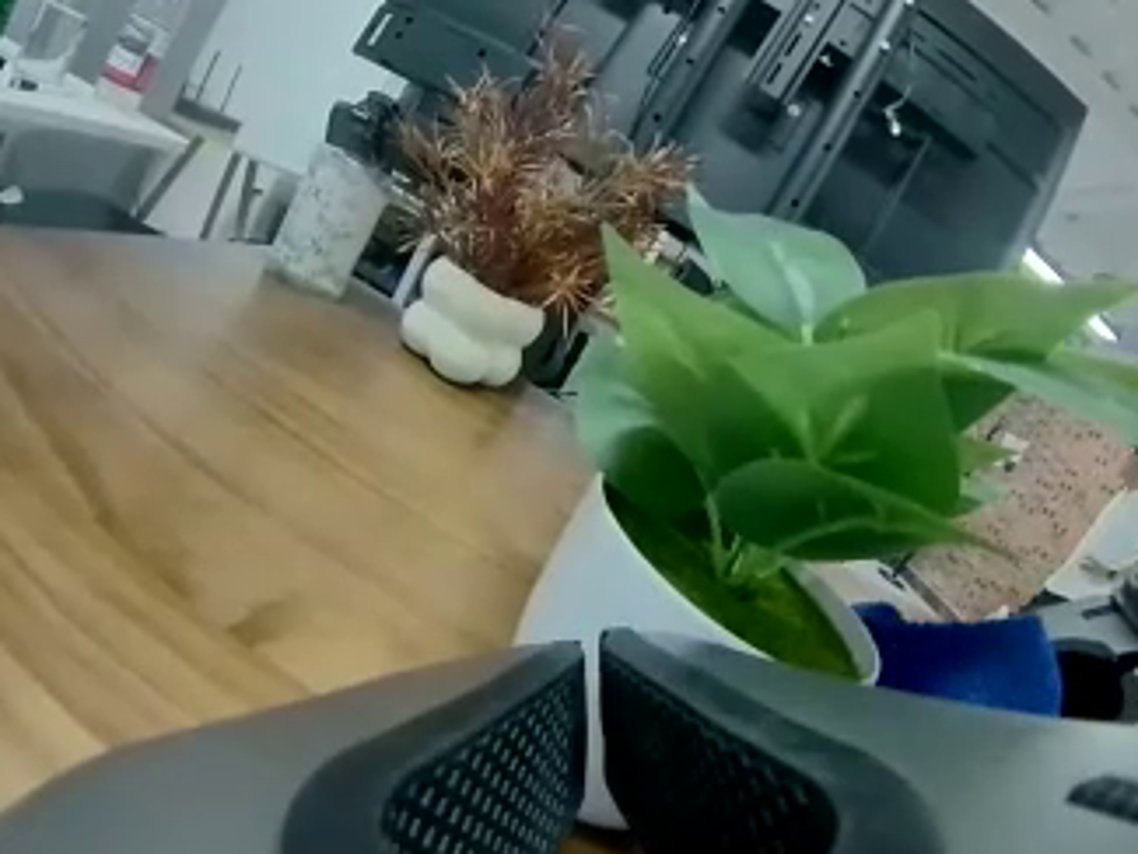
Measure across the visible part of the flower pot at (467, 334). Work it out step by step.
True size ≈ 9.6 cm
Edge pixels: (417, 304), (519, 357)
Apparent size = √((519 - 417)² + (357 - 304)²) = 115 px
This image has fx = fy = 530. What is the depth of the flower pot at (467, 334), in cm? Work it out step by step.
Depth = focal length · true size / apparent size = 530 · 9.6 / 115 = 44.2 cm
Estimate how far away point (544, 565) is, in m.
0.25
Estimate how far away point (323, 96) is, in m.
2.12
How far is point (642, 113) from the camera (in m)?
0.66
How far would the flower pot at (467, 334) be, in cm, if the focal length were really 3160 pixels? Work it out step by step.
Depth = focal length · true size / apparent size = 3160 · 9.6 / 115 = 263.8 cm
